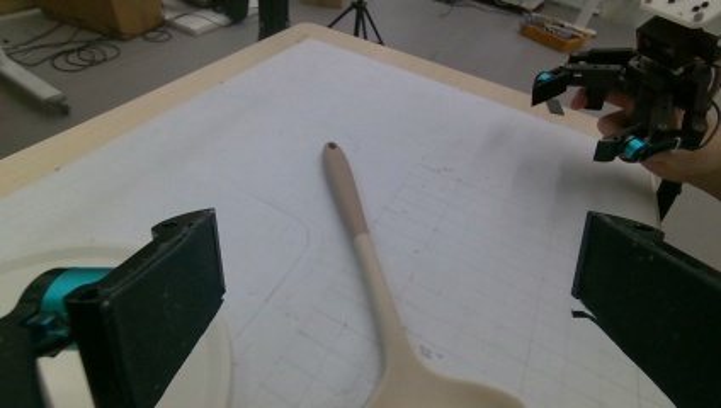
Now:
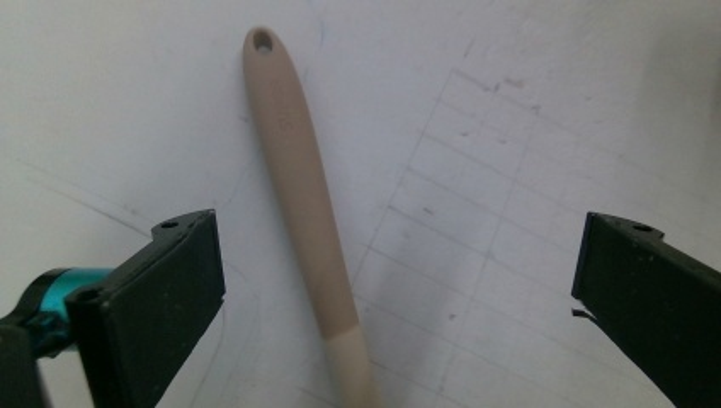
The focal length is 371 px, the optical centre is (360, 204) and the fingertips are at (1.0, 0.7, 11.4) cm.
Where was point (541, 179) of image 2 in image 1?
[463, 205]
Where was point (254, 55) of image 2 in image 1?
[328, 150]
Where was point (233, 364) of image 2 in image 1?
[311, 255]
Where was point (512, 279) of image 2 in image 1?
[448, 241]
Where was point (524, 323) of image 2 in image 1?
[455, 258]
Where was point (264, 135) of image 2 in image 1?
[331, 175]
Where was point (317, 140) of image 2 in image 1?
[353, 184]
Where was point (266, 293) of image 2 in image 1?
[327, 232]
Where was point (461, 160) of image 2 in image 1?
[421, 195]
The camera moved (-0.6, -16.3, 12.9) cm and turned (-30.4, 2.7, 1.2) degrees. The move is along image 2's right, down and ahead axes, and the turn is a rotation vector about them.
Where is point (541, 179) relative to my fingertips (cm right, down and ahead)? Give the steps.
Match in image 1: (463, 205)
Lens distortion: small
Without the rotation = (463, 205) rotated by (30.4, -2.7, -1.2) degrees = (456, -13)
Shift in y = -13 - 179 = -192 px
Pixels from centre = -13 - 204 = -217 px
Depth = (focal length * move down - pixels from centre * move ahead) / shift = (371 * (-16.3) - (-217) * 12.9) / (-192) = (-6047.3 - (-2799.3)) / (-192) = -3248 / (-192) = 16.9 cm
Right of the camera = (x - centre x) * depth / focal length = (541 - 360) * 16.9 / 371 = 8.2 cm
Down from the camera = (y - centre y) * depth / focal length = (179 - 204) * 16.9 / 371 = -1.1 cm
Offset = (right, down, depth) - fingertips = (8.2, -1.1, 16.9) - (1.0, 0.7, 11.4) = (7.2, -1.8, 5.5) cm
Between the fingers? no
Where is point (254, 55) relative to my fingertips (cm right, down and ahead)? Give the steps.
Match in image 1: (328, 150)
Lens distortion: small
Without the rotation = (328, 150) rotated by (30.4, -2.7, -1.2) degrees = (295, -93)
Shift in y = -93 - 55 = -148 px
Pixels from centre = -93 - 204 = -297 px
Depth = (focal length * move down - pixels from centre * move ahead) / shift = (371 * (-16.3) - (-297) * 12.9) / (-148) = (-6047.3 - (-3831.3)) / (-148) = -2216 / (-148) = 15.0 cm
Right of the camera = (x - centre x) * depth / focal length = (254 - 360) * 15.0 / 371 = -4.3 cm
Down from the camera = (y - centre y) * depth / focal length = (55 - 204) * 15.0 / 371 = -6.0 cm
Offset = (right, down, depth) - fingertips = (-4.3, -6.0, 15.0) - (1.0, 0.7, 11.4) = (-5.3, -6.7, 3.6) cm
Between the fingers? no
